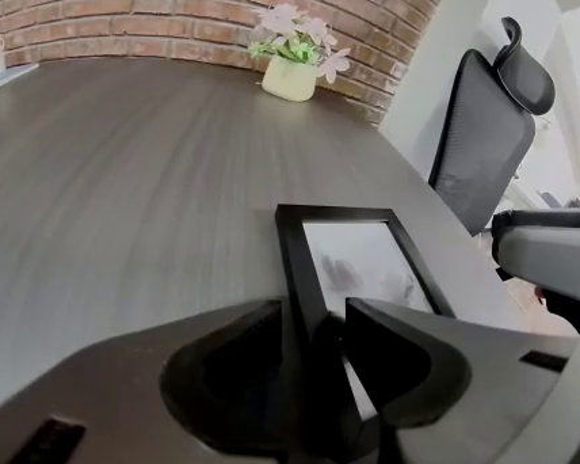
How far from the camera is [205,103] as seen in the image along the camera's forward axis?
25.7 cm

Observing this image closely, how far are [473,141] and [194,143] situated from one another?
0.563 metres

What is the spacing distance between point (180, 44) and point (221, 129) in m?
0.448

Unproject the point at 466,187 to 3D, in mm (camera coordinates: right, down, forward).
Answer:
(478, -104, 427)

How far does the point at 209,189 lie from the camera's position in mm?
158

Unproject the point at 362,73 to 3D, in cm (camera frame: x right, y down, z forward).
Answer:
(22.1, -49.2, 49.6)

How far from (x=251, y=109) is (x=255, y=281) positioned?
27.2 cm

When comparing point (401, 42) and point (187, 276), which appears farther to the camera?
point (401, 42)

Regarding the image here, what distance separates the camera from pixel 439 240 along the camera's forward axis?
190mm

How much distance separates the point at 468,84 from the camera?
24.8 cm

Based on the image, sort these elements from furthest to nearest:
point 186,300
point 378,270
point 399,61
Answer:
point 399,61 > point 378,270 > point 186,300

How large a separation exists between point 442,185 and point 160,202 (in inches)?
20.91

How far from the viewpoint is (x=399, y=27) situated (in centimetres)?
37.4

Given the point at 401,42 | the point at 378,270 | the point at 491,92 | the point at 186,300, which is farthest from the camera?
the point at 401,42

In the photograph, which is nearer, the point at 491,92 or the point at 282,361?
the point at 282,361

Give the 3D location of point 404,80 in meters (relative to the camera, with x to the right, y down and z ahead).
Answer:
(0.380, -0.500, 0.503)

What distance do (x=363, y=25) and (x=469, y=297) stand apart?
0.688 metres

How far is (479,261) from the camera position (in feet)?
0.611

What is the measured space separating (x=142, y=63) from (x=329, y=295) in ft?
2.028

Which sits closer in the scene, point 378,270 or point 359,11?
point 378,270

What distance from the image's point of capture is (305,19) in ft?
0.838

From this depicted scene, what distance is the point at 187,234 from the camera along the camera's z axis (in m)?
0.129

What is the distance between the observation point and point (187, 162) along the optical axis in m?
0.170
